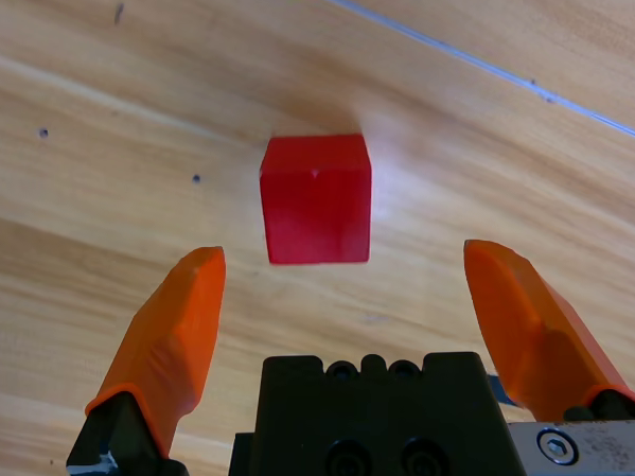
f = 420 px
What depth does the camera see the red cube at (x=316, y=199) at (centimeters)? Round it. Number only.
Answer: 15
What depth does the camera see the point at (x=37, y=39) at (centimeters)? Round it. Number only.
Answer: 16
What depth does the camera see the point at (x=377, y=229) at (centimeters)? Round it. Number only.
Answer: 20
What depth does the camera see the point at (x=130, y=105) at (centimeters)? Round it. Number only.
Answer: 17
